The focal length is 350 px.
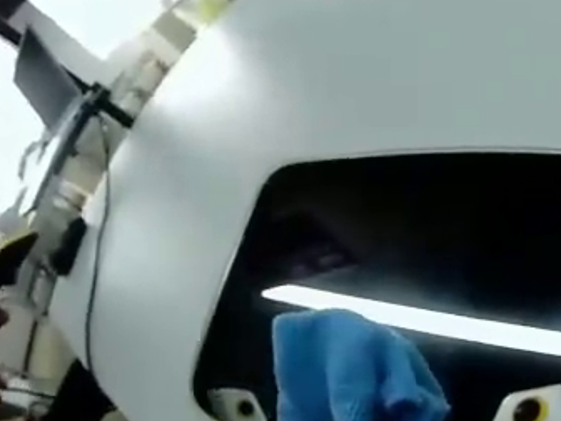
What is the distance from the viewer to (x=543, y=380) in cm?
8.2

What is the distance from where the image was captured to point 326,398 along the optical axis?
0.350ft

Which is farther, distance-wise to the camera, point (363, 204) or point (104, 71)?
point (104, 71)

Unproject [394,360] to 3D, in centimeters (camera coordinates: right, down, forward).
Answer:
(3.6, 4.8, 10.1)

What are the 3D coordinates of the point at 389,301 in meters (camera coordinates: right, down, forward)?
(0.045, 0.037, 0.137)

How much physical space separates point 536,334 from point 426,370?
0.140ft

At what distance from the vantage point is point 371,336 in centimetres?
10.7

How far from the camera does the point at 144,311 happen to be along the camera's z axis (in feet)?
0.88

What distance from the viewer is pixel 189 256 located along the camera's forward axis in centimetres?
26.0

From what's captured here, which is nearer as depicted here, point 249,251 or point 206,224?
point 249,251

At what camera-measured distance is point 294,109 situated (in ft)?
0.90

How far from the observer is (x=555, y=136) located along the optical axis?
0.13 meters

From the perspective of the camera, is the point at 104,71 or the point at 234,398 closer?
the point at 234,398

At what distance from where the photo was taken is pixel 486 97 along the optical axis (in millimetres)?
165

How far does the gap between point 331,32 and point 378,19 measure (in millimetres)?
53

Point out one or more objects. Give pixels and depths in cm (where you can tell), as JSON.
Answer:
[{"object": "cloth", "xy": [348, 368], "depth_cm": 10.2}, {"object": "mirror", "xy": [490, 239]}]

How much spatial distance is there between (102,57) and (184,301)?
4706mm

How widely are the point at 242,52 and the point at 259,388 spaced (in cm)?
42.5
